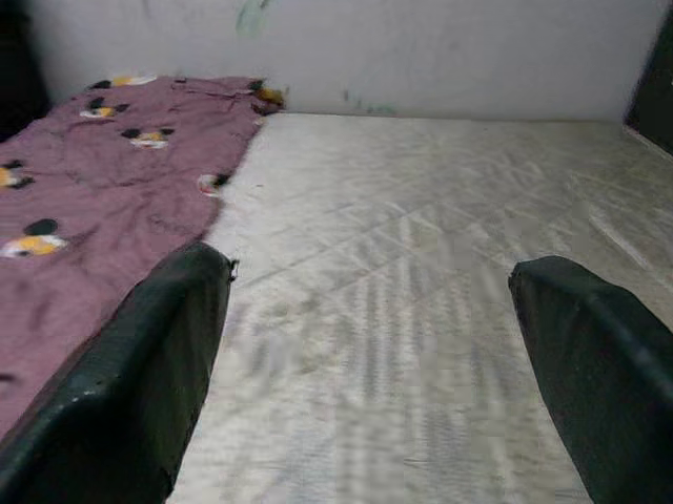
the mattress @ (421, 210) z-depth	88 centimetres
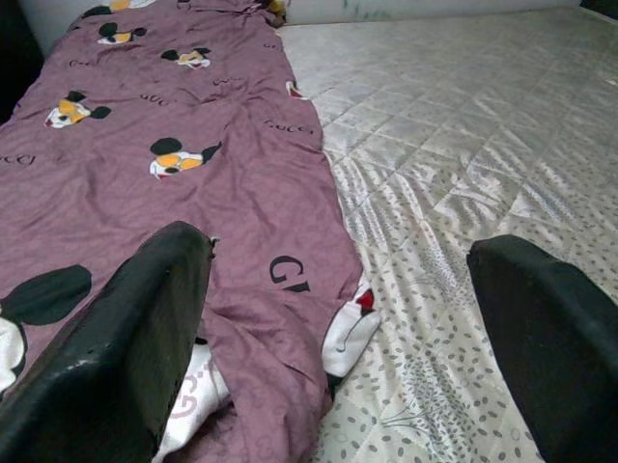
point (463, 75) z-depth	100 centimetres
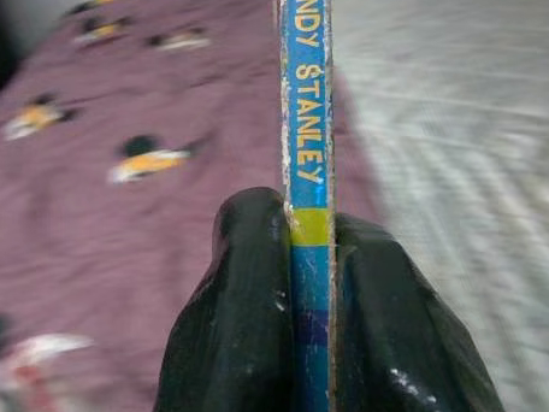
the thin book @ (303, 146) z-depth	8 centimetres
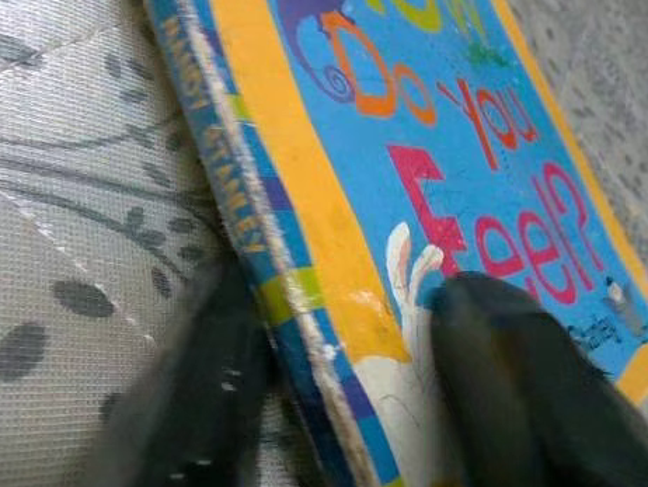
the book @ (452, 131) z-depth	15 centimetres
